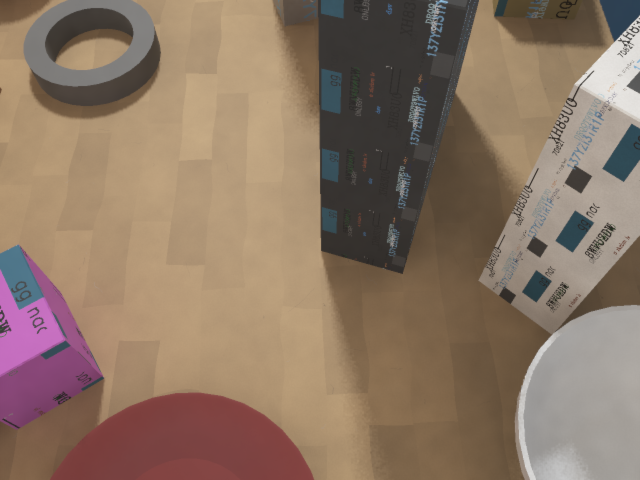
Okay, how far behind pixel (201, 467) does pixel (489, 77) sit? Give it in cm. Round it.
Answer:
16
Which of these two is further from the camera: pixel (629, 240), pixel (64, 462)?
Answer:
pixel (64, 462)
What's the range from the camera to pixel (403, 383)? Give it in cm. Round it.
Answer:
42
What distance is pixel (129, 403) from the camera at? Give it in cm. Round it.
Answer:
41
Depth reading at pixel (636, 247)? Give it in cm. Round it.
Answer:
47
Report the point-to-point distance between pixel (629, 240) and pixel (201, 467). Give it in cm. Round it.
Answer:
28
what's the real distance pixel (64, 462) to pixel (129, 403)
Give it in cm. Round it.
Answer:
5
